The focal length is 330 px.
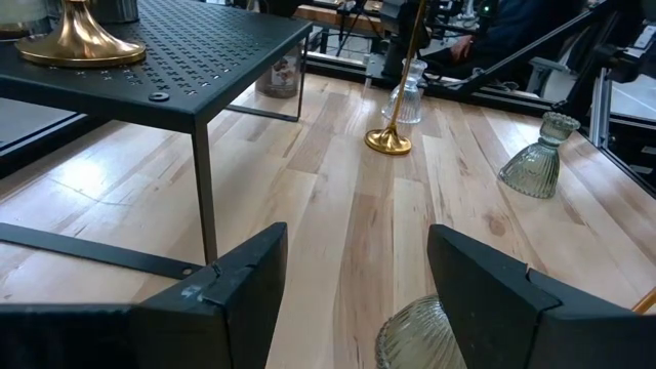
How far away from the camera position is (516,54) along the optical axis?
0.659 meters

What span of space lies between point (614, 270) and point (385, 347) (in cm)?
26.6

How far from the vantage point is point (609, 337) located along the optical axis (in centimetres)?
4.6

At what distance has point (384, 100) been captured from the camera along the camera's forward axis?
0.630 metres

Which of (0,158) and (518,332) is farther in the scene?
(0,158)

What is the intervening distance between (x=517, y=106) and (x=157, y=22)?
67.3cm

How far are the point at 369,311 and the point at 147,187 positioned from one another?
0.800ft

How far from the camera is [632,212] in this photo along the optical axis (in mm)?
418

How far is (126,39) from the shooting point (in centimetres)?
25.0

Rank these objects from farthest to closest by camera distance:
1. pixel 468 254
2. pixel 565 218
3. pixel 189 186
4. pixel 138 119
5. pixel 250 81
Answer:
pixel 565 218
pixel 189 186
pixel 250 81
pixel 138 119
pixel 468 254

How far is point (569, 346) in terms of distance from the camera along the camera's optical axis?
5.2cm

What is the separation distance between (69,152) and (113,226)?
0.142m

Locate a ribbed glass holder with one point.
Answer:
(415, 333)

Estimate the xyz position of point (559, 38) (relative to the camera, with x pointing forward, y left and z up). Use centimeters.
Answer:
(62.2, -43.4, 28.3)

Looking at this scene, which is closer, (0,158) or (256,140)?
(0,158)

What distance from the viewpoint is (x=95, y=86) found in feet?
0.563

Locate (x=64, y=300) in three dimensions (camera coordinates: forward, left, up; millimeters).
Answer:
(219, 178, -76)

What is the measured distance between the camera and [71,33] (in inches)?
7.45
